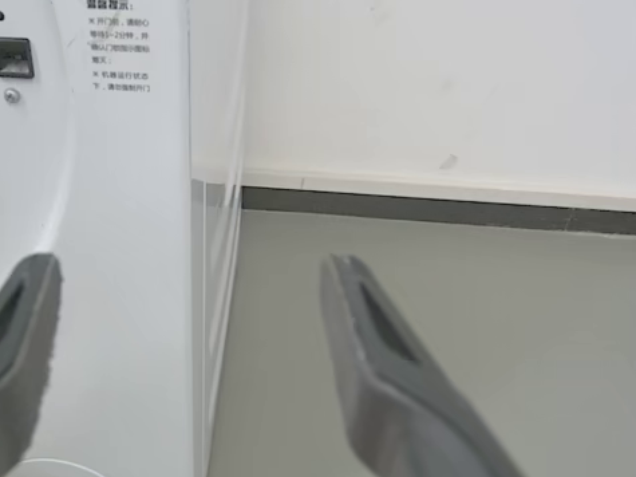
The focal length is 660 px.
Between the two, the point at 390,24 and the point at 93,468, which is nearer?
the point at 93,468

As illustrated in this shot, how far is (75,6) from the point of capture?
297mm

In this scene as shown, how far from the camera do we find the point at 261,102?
98.5 cm

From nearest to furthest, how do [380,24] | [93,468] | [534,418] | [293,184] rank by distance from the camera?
[93,468] → [534,418] → [380,24] → [293,184]

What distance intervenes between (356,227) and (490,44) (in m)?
0.325

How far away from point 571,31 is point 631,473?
0.546m

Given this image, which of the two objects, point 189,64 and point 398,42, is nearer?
point 189,64

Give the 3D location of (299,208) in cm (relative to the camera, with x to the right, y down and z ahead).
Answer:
(-3.4, -5.1, 110.3)

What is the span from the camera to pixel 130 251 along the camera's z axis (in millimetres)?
385

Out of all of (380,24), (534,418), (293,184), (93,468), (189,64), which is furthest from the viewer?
(293,184)

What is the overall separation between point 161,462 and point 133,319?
15.9 centimetres

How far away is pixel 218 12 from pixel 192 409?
281 mm

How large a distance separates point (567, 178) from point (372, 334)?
1036mm

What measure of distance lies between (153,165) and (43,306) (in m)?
0.267

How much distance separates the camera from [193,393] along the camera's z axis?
1.542ft

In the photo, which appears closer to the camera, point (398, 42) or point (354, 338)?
point (354, 338)

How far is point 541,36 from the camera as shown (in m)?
0.941

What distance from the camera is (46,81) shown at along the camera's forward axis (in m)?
0.338

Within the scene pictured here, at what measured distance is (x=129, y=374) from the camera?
1.481 ft

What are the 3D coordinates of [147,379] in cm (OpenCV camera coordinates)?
(-12.0, 10.0, 45.5)

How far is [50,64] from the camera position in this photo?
0.333m

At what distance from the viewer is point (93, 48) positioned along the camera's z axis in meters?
0.310

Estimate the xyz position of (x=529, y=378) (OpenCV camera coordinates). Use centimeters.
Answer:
(24.7, 16.8, 85.9)
